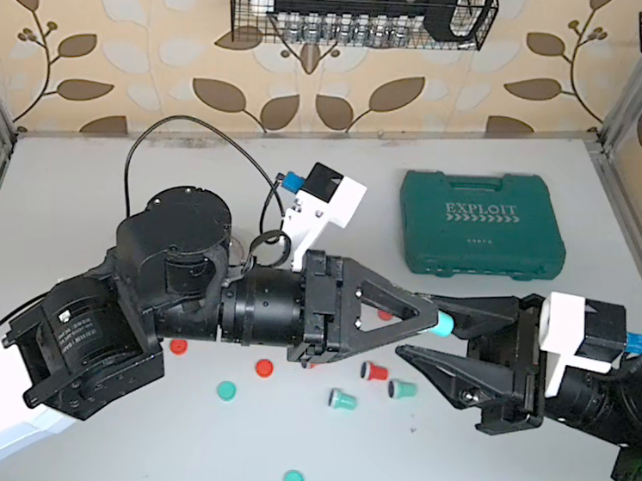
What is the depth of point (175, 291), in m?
0.407
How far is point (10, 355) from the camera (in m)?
0.416
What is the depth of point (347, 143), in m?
1.228
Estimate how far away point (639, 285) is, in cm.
102.8
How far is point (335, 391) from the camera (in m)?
0.897
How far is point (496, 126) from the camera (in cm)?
124.5
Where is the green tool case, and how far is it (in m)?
(508, 225), 1.038 m
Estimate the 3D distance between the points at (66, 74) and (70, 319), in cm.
82.7
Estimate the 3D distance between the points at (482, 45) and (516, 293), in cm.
39.5
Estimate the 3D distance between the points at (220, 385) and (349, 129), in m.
0.583
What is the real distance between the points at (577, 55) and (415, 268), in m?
0.491
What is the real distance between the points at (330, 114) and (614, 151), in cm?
57.6
